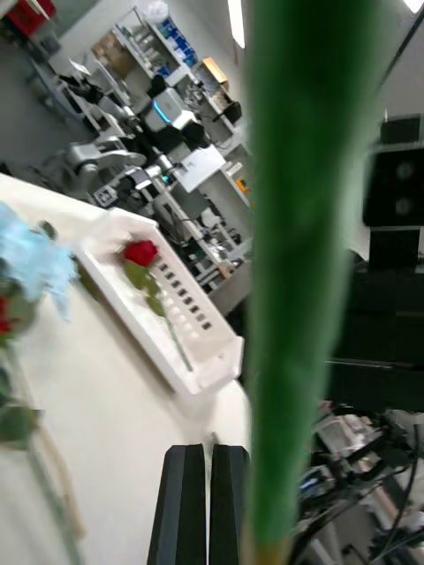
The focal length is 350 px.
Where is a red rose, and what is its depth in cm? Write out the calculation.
Pixel: (143, 253)
Edge pixels: (128, 245), (156, 258)
Size in pixels = sqrt((156 - 128)^2 + (258 - 245)^2) = 31 px
Physical size: about 6.9 cm
Depth = focal length * physical size / size in pixels = 350 * 6.9 / 31 = 77.9 cm
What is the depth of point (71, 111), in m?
4.804
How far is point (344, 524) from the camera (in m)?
3.561
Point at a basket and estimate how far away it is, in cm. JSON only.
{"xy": [193, 309], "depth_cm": 83.4}
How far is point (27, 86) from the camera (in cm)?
418.2
